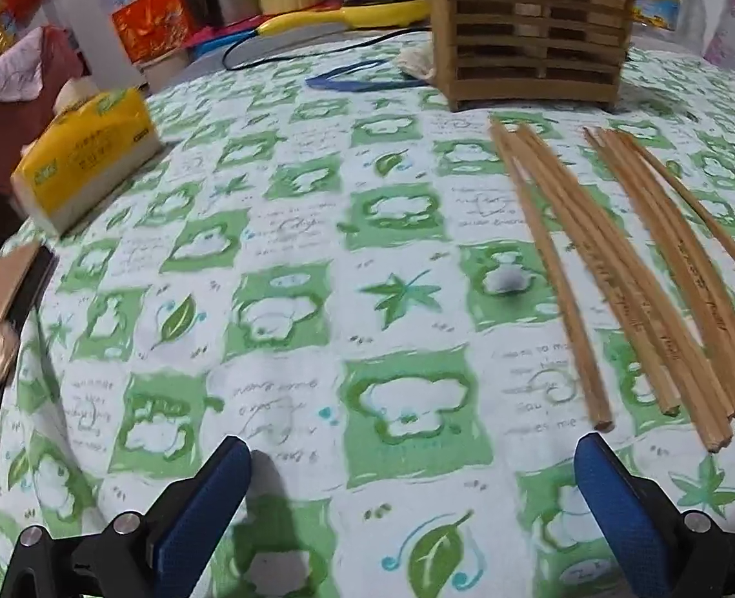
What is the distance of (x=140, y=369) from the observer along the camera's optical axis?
146 millimetres

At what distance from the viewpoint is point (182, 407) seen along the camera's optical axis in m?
0.132

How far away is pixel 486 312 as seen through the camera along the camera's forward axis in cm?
14.1

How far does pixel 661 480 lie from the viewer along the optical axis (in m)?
0.088

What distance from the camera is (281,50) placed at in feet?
1.568

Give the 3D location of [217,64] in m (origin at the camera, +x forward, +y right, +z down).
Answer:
(0.524, -0.249, -0.375)

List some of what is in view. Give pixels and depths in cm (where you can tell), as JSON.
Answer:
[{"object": "slatted wooden utensil holder", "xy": [532, 20], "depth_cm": 20.4}, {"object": "yellow tissue pack", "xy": [87, 163]}, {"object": "green-and-white tablecloth", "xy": [284, 308], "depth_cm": 15.5}]

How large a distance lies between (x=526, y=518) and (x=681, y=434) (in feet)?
0.206

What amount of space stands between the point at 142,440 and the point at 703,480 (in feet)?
0.646

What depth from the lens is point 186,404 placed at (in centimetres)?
13.2

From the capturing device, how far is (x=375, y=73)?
322 millimetres

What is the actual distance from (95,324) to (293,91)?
25.5 centimetres

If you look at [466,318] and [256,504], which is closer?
[256,504]

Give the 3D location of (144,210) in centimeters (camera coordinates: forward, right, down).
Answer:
(22.9, -14.8, -6.0)

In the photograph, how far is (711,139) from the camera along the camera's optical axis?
21.5 cm

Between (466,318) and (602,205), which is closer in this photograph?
(466,318)

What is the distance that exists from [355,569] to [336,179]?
0.183 meters

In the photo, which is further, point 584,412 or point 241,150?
point 241,150
